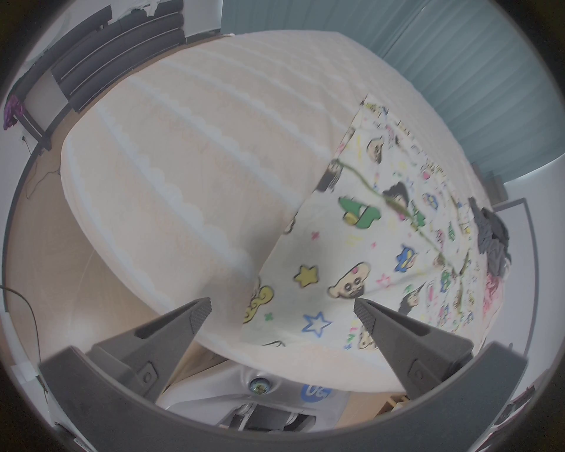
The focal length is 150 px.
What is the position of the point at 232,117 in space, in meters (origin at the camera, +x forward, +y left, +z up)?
(0.155, 0.060, 0.130)

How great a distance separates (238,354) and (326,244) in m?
0.135

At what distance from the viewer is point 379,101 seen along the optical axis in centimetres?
25.9

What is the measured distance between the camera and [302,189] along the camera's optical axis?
0.508ft

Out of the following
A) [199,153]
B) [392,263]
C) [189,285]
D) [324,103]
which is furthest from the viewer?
[324,103]

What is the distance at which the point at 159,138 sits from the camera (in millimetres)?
128

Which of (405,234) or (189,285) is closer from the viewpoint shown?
(189,285)

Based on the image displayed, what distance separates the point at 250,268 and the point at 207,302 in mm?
48

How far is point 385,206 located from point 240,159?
0.183 metres

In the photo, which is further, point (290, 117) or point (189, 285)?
point (290, 117)

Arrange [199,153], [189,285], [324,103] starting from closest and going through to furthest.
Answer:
[189,285]
[199,153]
[324,103]

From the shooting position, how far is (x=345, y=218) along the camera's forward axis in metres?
0.157

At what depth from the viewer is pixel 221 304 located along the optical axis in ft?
0.384

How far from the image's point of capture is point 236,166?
0.143 meters

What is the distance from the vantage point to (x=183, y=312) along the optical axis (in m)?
0.065

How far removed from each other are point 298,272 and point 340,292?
5.1cm

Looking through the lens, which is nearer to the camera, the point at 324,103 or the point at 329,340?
the point at 329,340

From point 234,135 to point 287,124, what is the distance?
6.8 cm

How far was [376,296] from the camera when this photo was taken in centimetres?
15.2

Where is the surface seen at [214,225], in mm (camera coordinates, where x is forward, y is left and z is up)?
(128, 60, 0)

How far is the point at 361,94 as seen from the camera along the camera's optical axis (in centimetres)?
24.6

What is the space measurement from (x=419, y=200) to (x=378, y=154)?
0.114m

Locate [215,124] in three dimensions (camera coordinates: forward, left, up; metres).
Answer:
(0.148, 0.077, 0.118)
